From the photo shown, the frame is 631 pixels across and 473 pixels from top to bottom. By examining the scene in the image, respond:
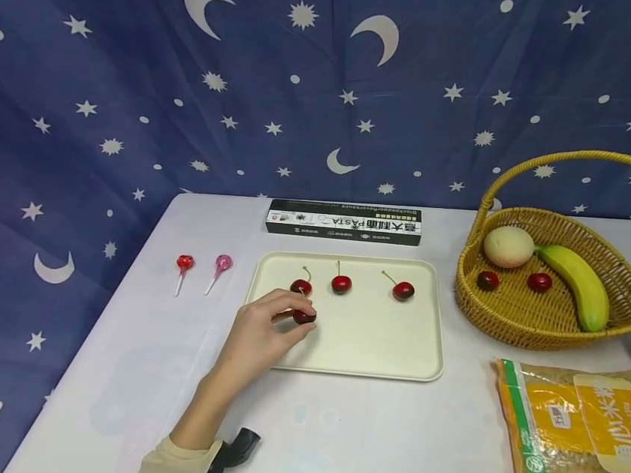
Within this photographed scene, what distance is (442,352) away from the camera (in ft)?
1.656

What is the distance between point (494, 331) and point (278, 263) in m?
0.359

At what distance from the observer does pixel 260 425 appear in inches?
18.53

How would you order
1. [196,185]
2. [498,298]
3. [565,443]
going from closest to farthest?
[565,443], [498,298], [196,185]

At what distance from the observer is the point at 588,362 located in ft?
1.593

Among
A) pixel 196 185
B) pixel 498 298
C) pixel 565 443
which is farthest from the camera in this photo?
pixel 196 185

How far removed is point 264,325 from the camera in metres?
0.425

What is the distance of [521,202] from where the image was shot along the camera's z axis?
656 millimetres

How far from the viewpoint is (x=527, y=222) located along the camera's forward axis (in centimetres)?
59.6

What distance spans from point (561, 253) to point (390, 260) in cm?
27.8

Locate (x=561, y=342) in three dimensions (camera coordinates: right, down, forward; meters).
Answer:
(0.324, 0.156, 0.453)

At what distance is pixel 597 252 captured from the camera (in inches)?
21.38

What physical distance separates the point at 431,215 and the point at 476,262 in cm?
16.5

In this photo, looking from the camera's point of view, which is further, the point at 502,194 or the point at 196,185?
the point at 196,185

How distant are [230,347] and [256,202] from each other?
38.1cm

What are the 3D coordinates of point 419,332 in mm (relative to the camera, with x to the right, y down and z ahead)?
(156, 159, 528)

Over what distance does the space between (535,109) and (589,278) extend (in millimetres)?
295

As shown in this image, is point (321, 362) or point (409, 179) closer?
point (321, 362)

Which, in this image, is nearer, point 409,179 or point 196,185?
point 409,179

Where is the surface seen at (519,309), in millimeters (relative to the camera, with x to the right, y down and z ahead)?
(318, 126, 540)

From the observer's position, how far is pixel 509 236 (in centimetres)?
55.6

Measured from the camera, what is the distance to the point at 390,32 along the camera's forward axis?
44.0 centimetres

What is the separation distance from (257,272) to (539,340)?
0.434 meters
